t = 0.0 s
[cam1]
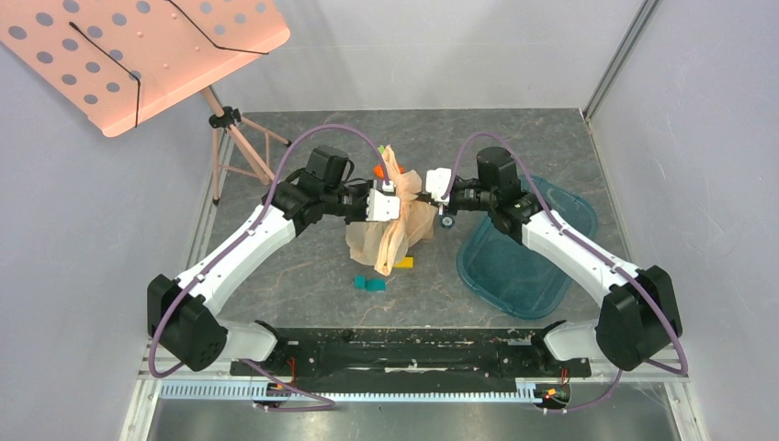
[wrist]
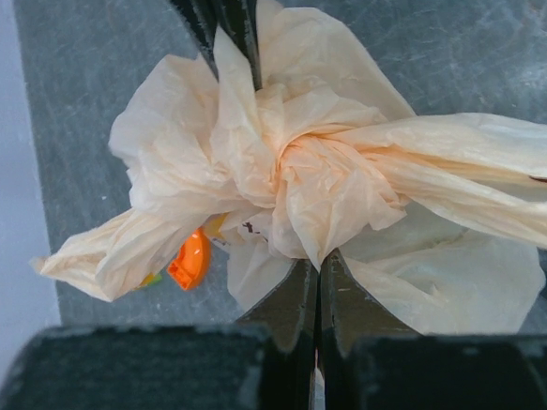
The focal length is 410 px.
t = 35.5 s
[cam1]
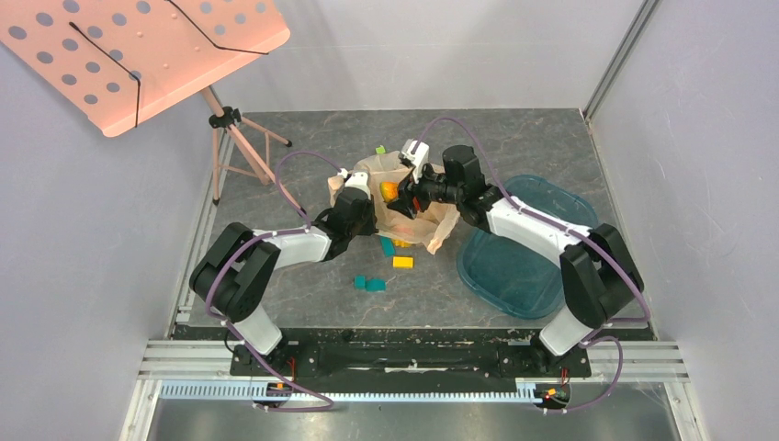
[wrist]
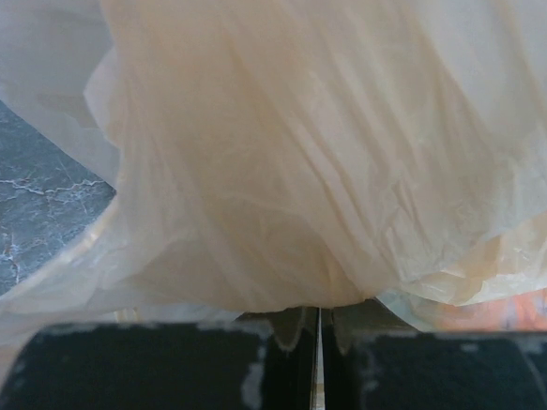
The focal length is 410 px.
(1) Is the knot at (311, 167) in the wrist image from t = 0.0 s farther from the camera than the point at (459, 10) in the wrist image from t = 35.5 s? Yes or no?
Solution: yes
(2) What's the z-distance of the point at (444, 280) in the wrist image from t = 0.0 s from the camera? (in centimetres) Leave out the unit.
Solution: 15.6
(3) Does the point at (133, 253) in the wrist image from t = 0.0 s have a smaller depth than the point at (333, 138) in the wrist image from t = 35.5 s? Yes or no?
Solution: no
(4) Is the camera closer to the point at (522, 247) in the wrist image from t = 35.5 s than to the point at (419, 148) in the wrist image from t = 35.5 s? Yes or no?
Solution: no
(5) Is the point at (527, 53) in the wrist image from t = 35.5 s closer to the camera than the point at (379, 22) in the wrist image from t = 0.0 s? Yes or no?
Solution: yes
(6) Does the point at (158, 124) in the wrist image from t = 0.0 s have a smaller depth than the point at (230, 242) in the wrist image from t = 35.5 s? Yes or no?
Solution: no
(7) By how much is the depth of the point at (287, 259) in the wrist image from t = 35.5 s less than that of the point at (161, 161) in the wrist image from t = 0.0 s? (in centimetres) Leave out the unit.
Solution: 4.3
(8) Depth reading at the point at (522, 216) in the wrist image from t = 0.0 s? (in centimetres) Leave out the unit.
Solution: 10.6
